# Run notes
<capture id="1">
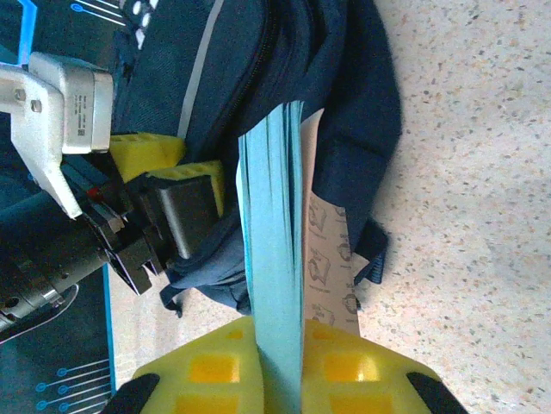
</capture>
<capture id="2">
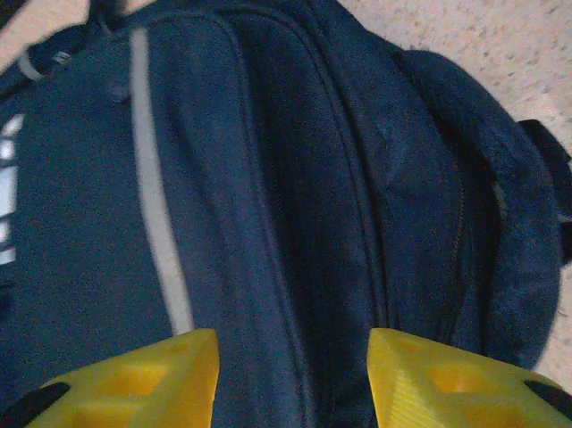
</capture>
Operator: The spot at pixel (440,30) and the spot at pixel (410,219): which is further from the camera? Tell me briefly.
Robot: The spot at pixel (440,30).
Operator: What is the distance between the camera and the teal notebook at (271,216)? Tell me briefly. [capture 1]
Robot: Roughly 7.3cm.
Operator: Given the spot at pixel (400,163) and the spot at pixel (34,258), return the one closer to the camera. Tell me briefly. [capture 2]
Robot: Looks like the spot at pixel (400,163).
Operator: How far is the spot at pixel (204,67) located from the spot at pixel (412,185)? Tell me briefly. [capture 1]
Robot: I'd say 15.9cm.
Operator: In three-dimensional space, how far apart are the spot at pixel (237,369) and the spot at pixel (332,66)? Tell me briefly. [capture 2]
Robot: It comes to 13.0cm.
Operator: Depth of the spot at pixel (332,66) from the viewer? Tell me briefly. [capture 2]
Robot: Depth: 14.9cm.
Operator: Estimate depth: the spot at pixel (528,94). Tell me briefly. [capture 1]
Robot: Depth: 16.4cm.
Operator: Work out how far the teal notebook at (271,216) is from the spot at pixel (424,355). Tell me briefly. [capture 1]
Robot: 18.3cm or so.
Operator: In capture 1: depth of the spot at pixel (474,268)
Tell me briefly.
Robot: It's about 18.3cm away.
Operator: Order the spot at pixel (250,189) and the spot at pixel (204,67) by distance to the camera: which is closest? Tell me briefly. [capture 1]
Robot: It looks like the spot at pixel (250,189) is nearer.
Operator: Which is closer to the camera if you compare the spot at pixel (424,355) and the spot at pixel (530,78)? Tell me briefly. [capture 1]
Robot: The spot at pixel (530,78).
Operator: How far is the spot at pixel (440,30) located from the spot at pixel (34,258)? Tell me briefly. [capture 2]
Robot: The distance is about 25.6cm.
